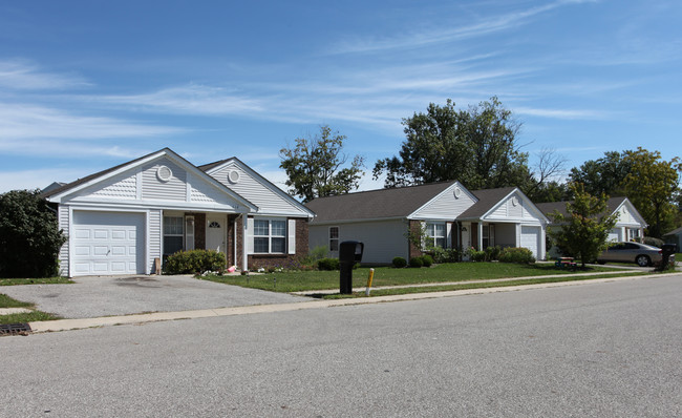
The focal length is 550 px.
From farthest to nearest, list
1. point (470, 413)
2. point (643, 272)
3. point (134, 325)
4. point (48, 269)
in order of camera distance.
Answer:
point (643, 272) > point (48, 269) > point (134, 325) > point (470, 413)

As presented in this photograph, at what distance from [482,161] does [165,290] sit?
50656 millimetres

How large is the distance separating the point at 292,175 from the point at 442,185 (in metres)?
22.6

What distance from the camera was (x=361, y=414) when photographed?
5016mm

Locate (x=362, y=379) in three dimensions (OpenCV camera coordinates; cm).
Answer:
(24, 191, 622)

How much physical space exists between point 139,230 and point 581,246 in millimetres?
22036

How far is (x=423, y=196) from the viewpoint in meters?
33.8

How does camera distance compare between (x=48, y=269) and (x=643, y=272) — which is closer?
(x=48, y=269)

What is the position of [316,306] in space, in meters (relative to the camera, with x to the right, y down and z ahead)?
(-0.60, 2.36, 13.48)

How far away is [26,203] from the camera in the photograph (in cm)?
1822

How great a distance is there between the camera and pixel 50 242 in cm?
1823

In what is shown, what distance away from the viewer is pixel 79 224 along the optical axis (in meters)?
19.7

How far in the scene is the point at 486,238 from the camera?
3731 cm

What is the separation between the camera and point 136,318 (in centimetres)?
1118

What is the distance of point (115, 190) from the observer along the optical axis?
2047 centimetres

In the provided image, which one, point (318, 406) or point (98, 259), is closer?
point (318, 406)

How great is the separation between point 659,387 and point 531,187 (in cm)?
5797

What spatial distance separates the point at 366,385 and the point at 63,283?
14183 mm

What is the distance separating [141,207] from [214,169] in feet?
18.3

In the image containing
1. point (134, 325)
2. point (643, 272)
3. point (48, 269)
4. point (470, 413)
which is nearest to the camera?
point (470, 413)

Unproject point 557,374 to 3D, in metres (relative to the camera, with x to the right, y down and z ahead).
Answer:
(2.54, 1.94, 6.50)

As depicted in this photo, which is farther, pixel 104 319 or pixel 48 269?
pixel 48 269

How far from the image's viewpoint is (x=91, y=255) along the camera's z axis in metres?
19.9
